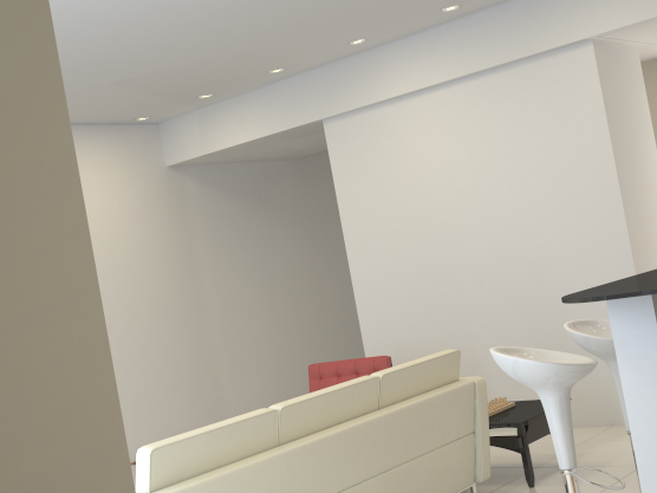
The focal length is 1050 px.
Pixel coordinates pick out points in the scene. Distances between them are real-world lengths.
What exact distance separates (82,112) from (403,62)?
2.80 metres

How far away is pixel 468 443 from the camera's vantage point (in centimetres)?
583

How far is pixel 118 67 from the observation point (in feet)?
24.7

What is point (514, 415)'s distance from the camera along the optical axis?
6.36 metres

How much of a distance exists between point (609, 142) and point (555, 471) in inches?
94.3

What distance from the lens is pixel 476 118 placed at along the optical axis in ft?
26.7

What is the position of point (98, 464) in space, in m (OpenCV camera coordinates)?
(-0.43, 0.41, 1.95)

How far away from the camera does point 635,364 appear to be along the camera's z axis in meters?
4.26

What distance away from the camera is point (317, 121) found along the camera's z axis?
29.6 feet

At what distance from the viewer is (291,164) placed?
11.7 m

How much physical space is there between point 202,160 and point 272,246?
145cm

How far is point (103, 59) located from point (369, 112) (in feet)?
8.04

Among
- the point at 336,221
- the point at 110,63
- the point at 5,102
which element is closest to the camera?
the point at 5,102

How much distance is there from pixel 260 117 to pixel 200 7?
119 inches

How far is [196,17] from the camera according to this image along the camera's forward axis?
21.5 feet

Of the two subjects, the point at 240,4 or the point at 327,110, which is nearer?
the point at 240,4

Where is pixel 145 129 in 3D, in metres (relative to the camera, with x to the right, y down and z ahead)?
(-1.77, -1.13, 10.06)

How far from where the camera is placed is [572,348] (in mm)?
7822

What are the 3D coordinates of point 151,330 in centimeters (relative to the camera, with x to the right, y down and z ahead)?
(-165, 79, 972)

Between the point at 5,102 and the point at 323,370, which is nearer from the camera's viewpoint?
the point at 5,102

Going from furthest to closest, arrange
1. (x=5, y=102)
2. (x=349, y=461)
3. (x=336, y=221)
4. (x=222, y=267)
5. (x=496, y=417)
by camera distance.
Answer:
(x=336, y=221) → (x=222, y=267) → (x=496, y=417) → (x=349, y=461) → (x=5, y=102)

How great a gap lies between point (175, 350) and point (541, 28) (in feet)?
14.9

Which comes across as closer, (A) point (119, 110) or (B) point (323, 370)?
(B) point (323, 370)
